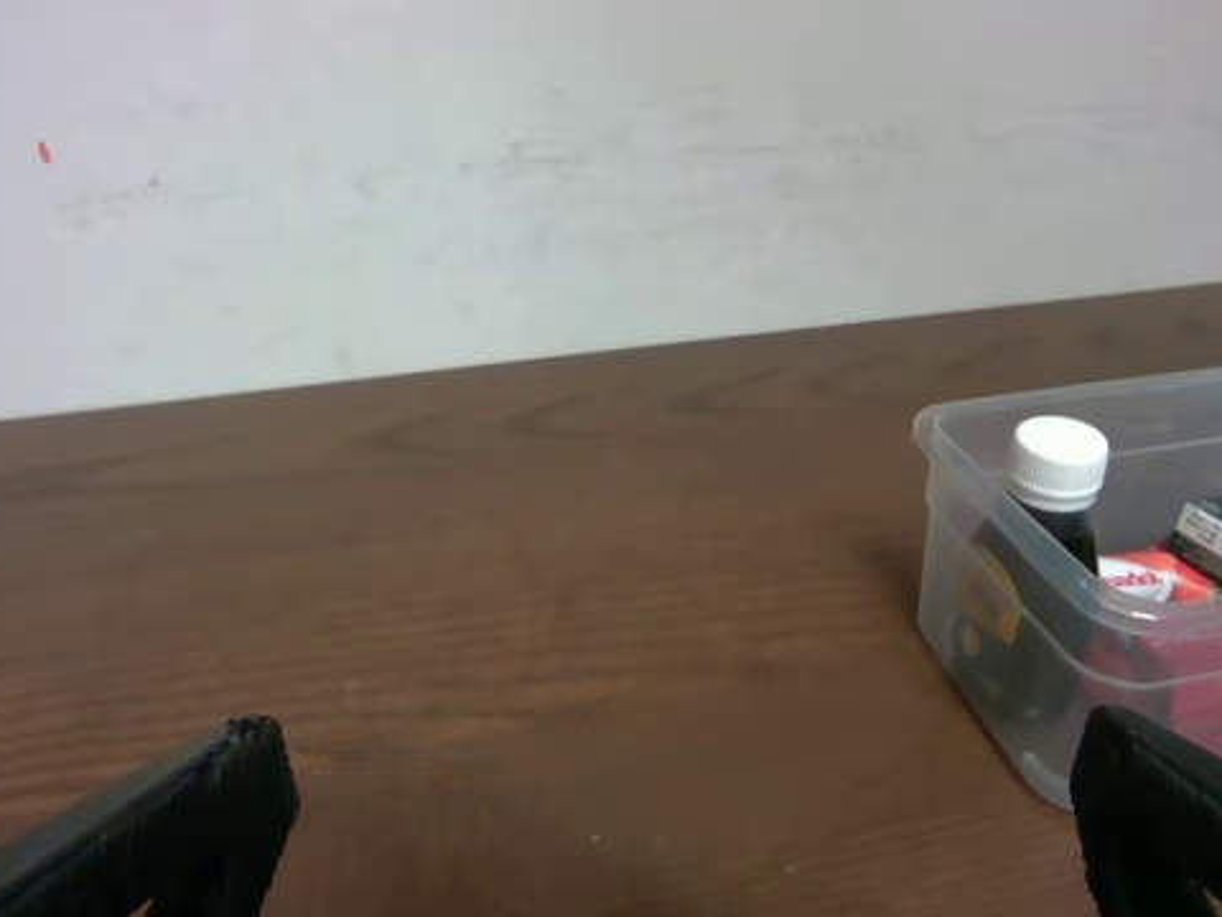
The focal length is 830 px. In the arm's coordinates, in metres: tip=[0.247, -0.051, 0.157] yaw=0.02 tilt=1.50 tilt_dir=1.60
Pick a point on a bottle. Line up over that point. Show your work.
Bottle: at (1017, 676)
Where the gripper would land: below the image
Gap right in the image ≈ 0.123 m
Gap up in the image ≈ 0.145 m
Image right, in the arm's axes = (cos(yaw), sin(yaw)) = (cos(0.02), sin(0.02)) = (1.000, 0.020)
Image up, in the arm's axes = (-sin(yaw), cos(yaw)) = (-0.020, 1.000)
Move = gap right × image right + gap up × image up = 0.123 × (1.000, 0.020) + 0.145 × (-0.020, 1.000) = (0.120, 0.147) m
Goal = tip + move = (0.247, -0.051) + (0.120, 0.147) = (0.367, 0.096) m
Length of the move = √(0.120² + 0.147²) = 0.190 m
Lined up before moving (within 0.02 m)? 0.190 ≥ 0.02, so no
